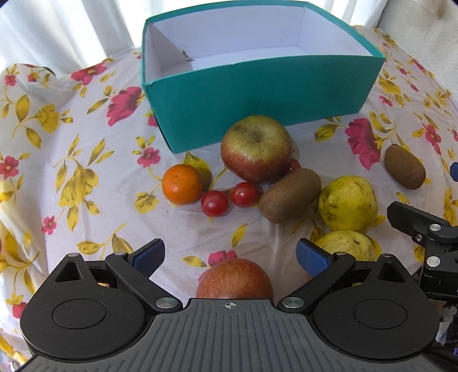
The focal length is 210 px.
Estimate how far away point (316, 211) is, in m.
0.214
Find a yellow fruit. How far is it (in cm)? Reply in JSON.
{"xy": [347, 203], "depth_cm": 16.2}
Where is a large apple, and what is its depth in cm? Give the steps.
Pixel: (256, 147)
Edges: (225, 165), (288, 134)
Size in pixels = √((288 − 225)² + (165 − 134)²) = 70 px
True size ≈ 6.7 cm
Distance = focal length × true size / size in pixels = 210 × 6.7 / 70 = 20.1 cm
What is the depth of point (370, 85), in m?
0.217
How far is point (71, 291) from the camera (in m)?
0.055
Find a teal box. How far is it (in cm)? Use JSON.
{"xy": [272, 76], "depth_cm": 17.8}
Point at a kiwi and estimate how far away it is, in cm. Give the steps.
Pixel: (286, 199)
Edges: (278, 181), (303, 210)
Size in pixels = √((303 − 278)² + (210 − 181)²) = 38 px
True size ≈ 3.6 cm
Distance = focal length × true size / size in pixels = 210 × 3.6 / 38 = 19.9 cm
